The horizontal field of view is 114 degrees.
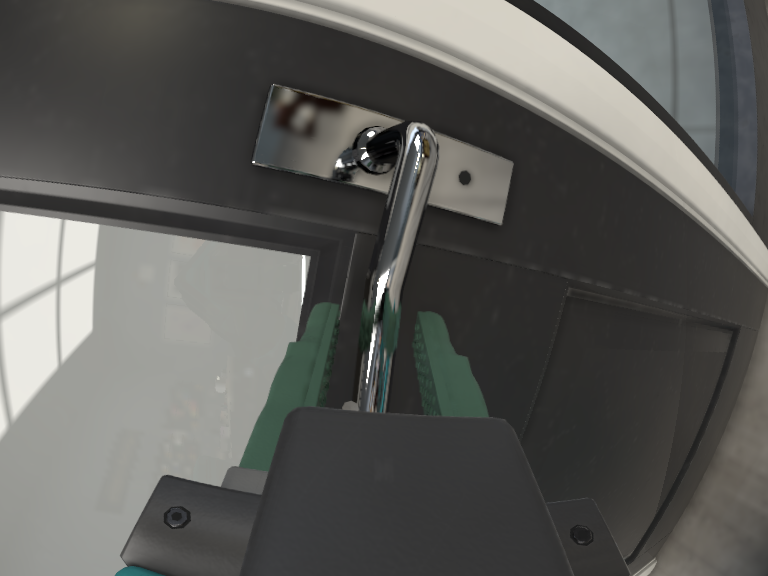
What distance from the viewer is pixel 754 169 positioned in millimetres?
459

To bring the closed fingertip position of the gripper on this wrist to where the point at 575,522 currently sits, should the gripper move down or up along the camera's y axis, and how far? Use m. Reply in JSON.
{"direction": "down", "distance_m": 0.025}

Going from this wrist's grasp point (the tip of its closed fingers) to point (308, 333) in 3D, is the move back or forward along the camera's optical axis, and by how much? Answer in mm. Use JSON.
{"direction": "back", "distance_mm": 33}

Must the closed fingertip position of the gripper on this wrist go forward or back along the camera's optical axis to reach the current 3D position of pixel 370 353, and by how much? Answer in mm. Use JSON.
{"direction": "back", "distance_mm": 21}

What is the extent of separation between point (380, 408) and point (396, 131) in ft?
0.372

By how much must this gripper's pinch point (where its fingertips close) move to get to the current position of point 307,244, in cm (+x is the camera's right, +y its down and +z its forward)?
(-3.7, -3.9, 3.1)

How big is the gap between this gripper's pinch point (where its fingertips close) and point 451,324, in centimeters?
8.0

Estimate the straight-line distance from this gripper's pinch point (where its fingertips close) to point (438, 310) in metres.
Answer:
0.070

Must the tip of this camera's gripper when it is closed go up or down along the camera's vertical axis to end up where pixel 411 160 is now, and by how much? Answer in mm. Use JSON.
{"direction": "up", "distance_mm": 62}

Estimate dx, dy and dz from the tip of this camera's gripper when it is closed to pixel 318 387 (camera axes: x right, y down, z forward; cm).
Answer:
(-1.5, 1.2, -6.2)

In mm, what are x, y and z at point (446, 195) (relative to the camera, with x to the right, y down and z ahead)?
(35, -51, 208)

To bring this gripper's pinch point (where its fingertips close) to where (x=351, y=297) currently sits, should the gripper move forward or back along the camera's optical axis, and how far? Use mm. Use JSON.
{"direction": "forward", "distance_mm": 38}

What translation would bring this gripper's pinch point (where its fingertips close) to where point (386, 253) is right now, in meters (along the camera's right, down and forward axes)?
(0.004, -0.029, -0.029)

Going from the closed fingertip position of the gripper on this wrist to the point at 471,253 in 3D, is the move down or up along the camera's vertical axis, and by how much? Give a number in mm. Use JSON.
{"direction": "up", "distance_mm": 37}

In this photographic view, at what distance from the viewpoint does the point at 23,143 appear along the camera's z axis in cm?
12.1

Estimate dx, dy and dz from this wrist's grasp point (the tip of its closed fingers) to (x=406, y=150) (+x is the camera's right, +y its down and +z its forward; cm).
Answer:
(1.1, -6.7, -3.2)

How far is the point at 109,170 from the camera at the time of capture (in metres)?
0.144

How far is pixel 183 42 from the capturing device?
143 millimetres
